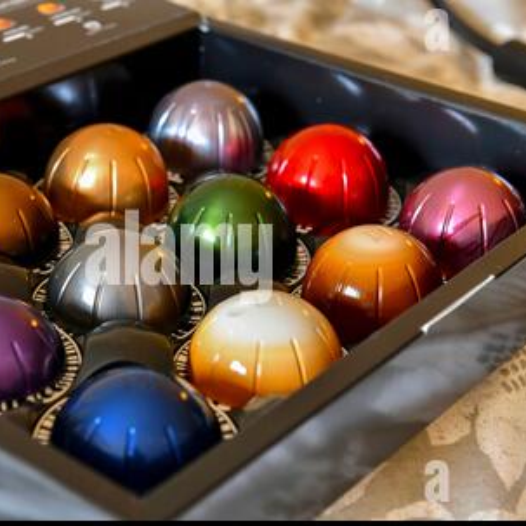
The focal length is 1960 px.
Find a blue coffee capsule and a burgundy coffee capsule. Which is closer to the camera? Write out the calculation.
Blue coffee capsule: pixel (136, 426), depth ~ 62.7 cm
Burgundy coffee capsule: pixel (462, 216), depth ~ 76.4 cm
Compare the depths: 62.7 < 76.4
Answer: blue coffee capsule
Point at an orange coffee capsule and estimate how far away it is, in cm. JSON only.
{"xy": [368, 278], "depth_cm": 72.0}
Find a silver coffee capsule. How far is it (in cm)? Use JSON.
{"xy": [117, 285], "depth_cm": 71.3}
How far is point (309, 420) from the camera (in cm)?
60.9
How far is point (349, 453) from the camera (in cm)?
64.7
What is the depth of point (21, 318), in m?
0.681
